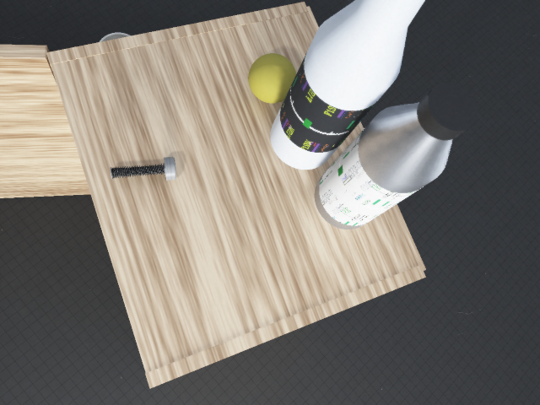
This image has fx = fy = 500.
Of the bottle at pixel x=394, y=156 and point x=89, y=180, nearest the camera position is the bottle at pixel x=394, y=156.
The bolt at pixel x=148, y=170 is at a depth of 15.8 in.
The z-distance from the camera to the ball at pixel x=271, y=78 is 16.4 in.
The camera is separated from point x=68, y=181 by 28.2 in.
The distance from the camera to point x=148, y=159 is 16.4 in.
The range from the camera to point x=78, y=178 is 27.9 in.
